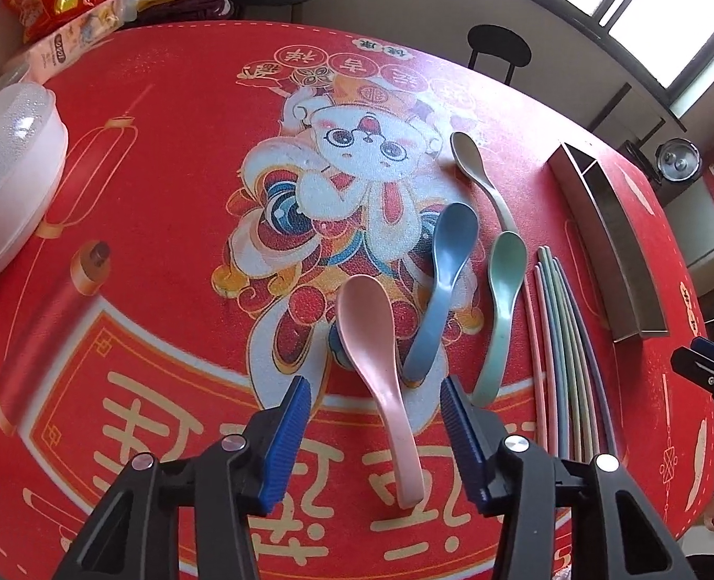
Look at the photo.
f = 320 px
Which of the two, point (309, 543) or point (430, 304), is further from the camera?
Answer: Point (430, 304) is further.
Okay, point (398, 175) versus point (120, 228): which one's closer to the camera?
Answer: Point (120, 228) sits closer.
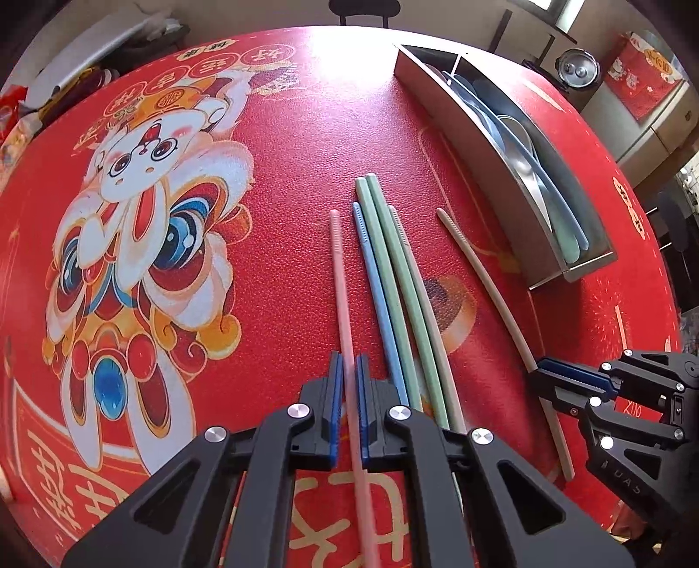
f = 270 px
Which of the two, point (387, 385) or point (391, 187), is further from the camera?
Answer: Point (391, 187) is further.
Okay, point (393, 169) versus point (259, 351): which one's closer to the camera?
Answer: Point (259, 351) sits closer.
